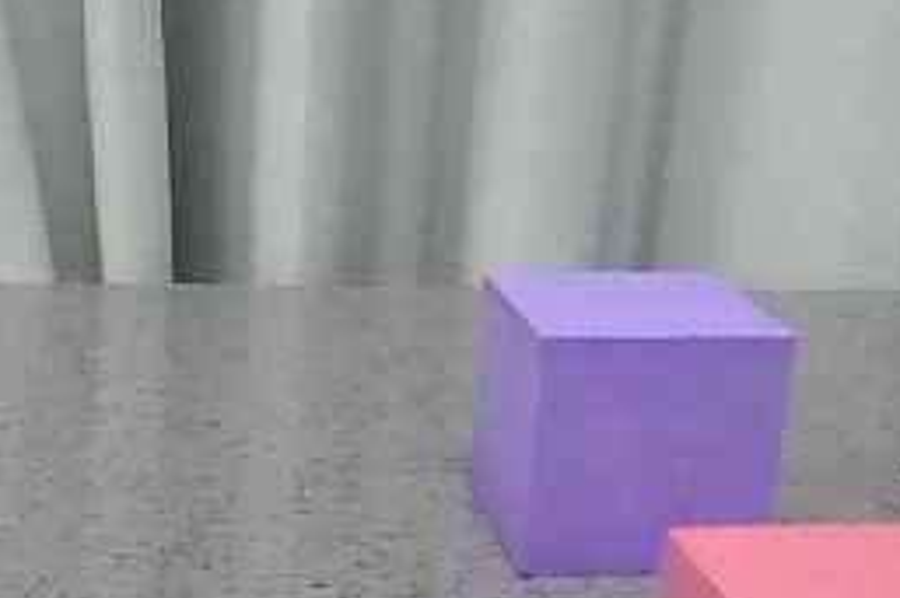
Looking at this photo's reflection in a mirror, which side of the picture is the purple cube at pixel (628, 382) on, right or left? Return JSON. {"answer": "left"}
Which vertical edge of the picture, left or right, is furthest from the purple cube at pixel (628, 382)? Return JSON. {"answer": "left"}
